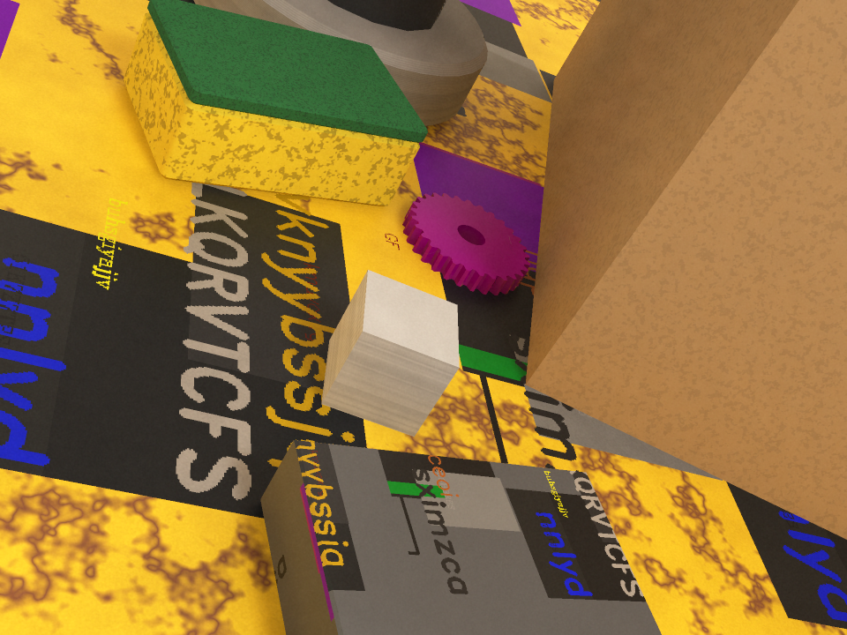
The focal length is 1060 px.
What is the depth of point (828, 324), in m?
0.345
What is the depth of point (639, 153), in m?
0.373
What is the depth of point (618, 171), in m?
0.389
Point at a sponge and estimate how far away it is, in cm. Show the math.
Pixel: (268, 107)
Edges: (123, 78), (419, 146)
Span in pixels = √((419 − 123)² + (146 − 78)²) = 304 px
Real span ≈ 11.4 cm
Depth = focal length × real span ÷ span in pixels = 1060 × 11.4 ÷ 304 = 39.8 cm
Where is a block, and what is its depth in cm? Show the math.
Pixel: (392, 354)
Edges: (368, 420), (419, 290)
Span in pixels = √((419 − 368)² + (420 − 290)²) = 140 px
Real span ≈ 4.3 cm
Depth = focal length × real span ÷ span in pixels = 1060 × 4.3 ÷ 140 = 32.6 cm
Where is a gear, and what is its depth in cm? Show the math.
Pixel: (466, 243)
Edges: (409, 209), (521, 278)
Span in pixels = √((521 − 409)² + (278 − 209)²) = 132 px
Real span ≈ 5.2 cm
Depth = focal length × real span ÷ span in pixels = 1060 × 5.2 ÷ 132 = 41.8 cm
